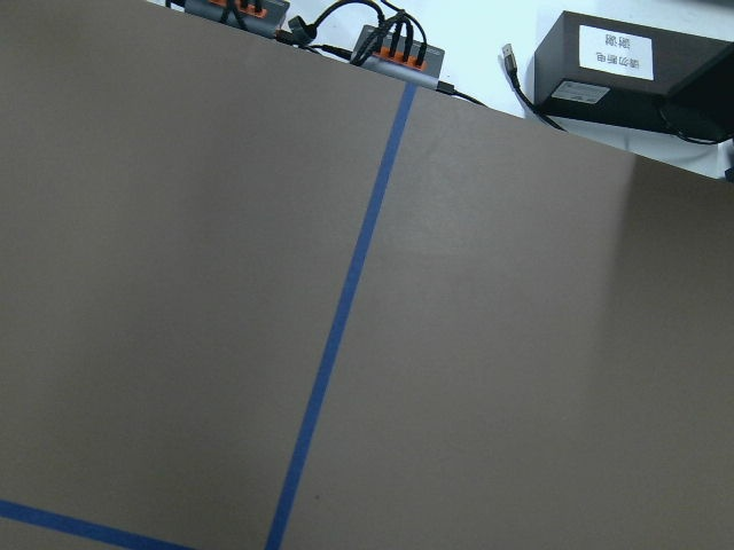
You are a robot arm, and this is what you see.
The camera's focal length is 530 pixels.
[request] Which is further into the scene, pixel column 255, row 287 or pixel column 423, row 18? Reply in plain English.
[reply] The more distant is pixel column 423, row 18.
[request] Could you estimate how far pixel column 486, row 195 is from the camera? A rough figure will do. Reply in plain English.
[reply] Looks like 18 inches.
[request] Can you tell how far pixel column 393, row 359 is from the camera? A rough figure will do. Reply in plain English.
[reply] Roughly 16 inches.
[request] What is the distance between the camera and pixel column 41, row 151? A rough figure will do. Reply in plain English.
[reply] Looks like 16 inches.
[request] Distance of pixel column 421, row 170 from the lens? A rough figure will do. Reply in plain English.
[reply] 18 inches from the camera.
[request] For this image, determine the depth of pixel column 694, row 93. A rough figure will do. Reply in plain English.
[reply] Pixel column 694, row 93 sits about 18 inches away.
